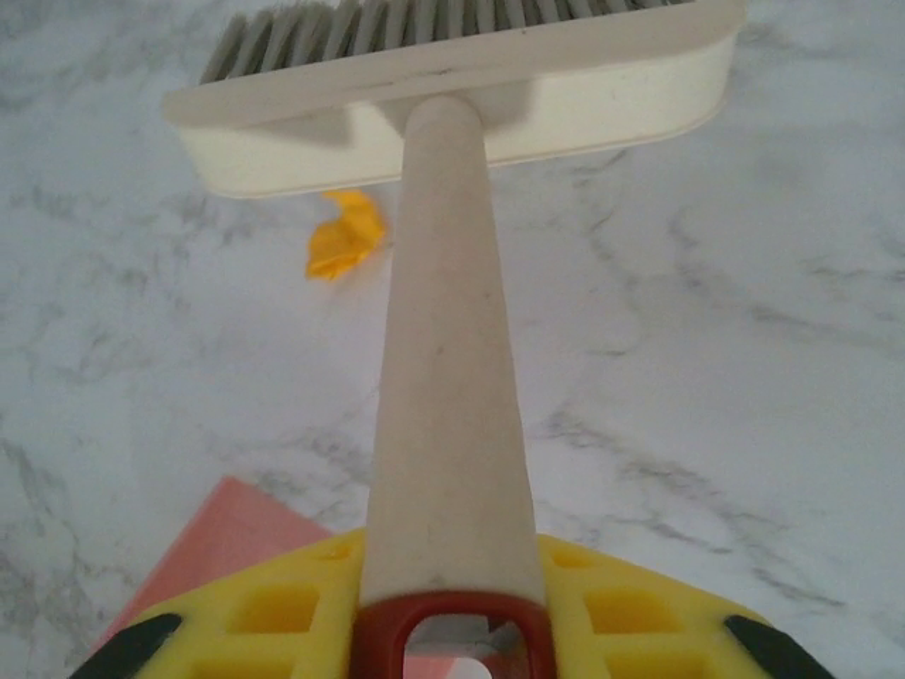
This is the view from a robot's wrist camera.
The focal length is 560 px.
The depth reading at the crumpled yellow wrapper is 288 millimetres.
